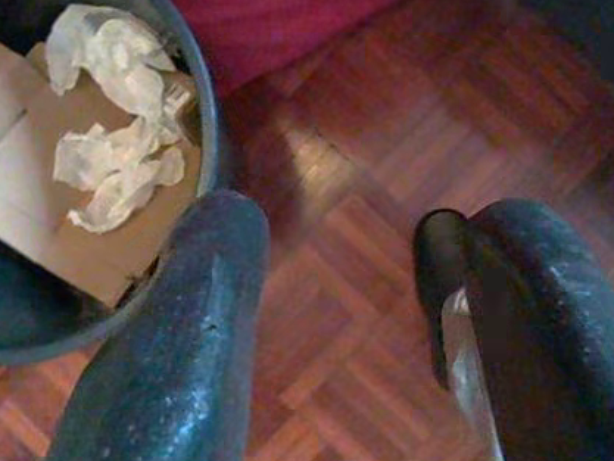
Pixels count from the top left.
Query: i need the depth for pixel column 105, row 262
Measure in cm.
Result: 52.5 cm.
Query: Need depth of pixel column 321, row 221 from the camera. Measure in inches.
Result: 25.6 in.
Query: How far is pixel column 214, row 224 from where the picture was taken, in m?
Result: 0.088 m.
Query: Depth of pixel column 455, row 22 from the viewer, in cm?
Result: 63.1 cm.
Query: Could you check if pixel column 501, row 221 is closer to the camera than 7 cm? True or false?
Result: False.
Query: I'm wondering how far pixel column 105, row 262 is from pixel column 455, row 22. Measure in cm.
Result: 43.7 cm.
